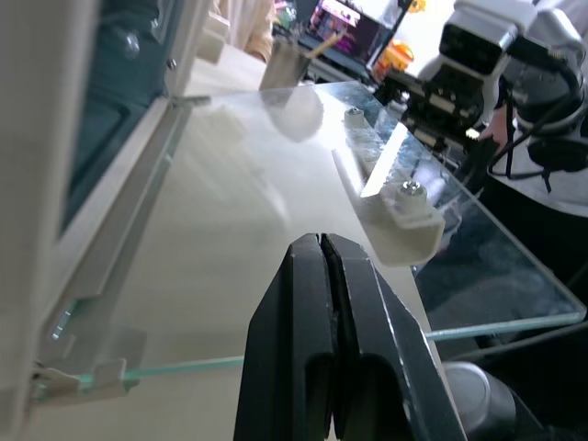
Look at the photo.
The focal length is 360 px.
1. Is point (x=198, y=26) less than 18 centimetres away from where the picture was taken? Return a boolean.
false
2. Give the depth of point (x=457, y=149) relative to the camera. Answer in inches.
Around 11.4 inches.
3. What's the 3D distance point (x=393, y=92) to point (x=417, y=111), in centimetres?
Straight line: 2.4 centimetres.
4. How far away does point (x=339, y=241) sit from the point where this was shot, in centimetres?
8.6 centimetres.
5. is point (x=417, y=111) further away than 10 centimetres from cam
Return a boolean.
true
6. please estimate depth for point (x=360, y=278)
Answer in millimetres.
It's about 71 millimetres away.
